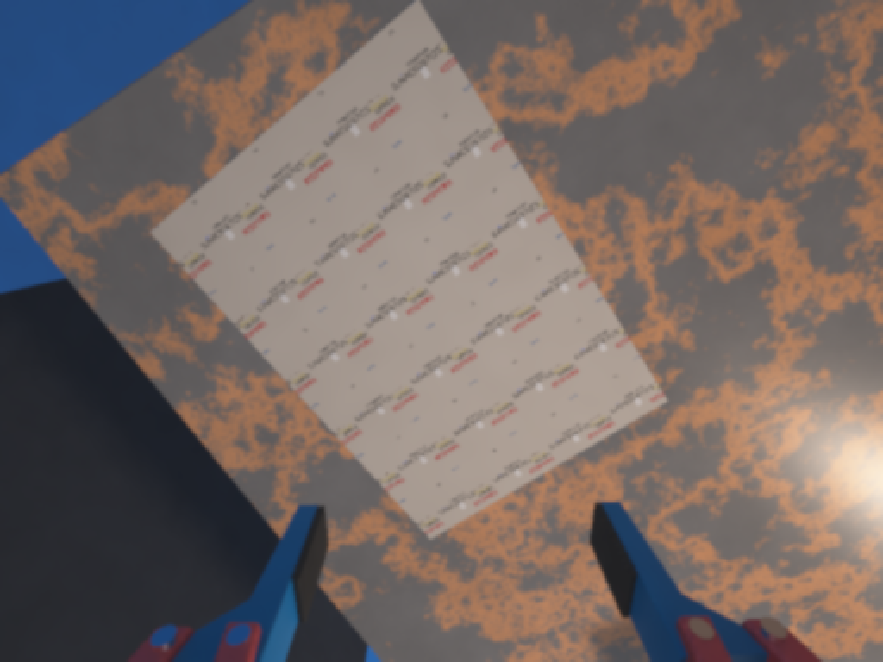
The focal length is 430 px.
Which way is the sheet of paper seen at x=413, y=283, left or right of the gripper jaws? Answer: Left!
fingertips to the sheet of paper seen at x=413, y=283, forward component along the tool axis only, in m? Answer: 0.171 m more.
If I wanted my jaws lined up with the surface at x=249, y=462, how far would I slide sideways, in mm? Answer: 147 mm left, approximately.
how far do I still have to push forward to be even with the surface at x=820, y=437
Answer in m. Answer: About 0.166 m, forward only.
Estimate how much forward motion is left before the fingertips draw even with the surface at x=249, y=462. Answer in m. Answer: 0.171 m more.
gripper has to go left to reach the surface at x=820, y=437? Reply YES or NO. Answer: NO.
